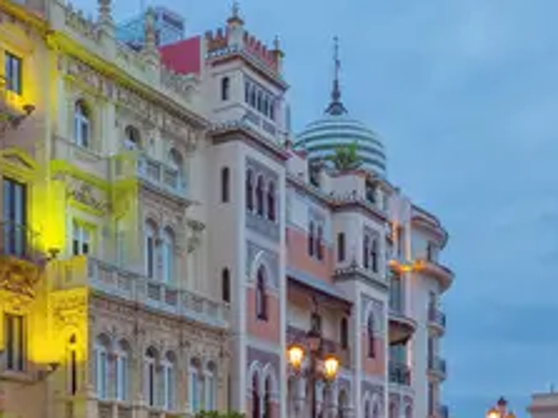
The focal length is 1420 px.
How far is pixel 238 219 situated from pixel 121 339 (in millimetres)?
9185

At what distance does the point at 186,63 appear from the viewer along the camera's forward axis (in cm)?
5505

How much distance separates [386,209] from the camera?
7046 centimetres

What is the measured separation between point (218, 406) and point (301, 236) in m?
12.0

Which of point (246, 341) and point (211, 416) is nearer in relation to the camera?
point (211, 416)

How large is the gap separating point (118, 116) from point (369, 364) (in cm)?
2256

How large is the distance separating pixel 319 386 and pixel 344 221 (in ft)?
28.4

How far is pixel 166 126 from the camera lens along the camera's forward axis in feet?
163

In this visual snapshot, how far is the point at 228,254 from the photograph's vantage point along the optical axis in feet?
171

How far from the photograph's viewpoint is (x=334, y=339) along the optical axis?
2430 inches

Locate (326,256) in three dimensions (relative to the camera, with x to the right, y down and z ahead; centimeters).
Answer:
(209, 209, 6247)

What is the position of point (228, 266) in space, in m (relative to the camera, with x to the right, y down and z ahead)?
(-1.82, 2.11, 51.99)

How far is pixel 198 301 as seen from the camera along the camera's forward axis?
4896 centimetres

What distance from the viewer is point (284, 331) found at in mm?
55444

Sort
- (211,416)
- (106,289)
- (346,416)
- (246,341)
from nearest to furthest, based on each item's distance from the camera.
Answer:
(211,416) < (106,289) < (246,341) < (346,416)

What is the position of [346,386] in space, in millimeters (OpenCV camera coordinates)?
(2964, 7797, 62180)

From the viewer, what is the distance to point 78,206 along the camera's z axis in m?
43.9

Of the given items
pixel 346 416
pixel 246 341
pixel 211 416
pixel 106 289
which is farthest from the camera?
pixel 346 416

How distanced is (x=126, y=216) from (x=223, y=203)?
22.4 ft

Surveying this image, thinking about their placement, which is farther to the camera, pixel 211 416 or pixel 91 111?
pixel 91 111

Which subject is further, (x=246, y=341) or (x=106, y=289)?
(x=246, y=341)

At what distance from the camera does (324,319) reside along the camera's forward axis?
61035 millimetres

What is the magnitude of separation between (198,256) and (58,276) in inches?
352
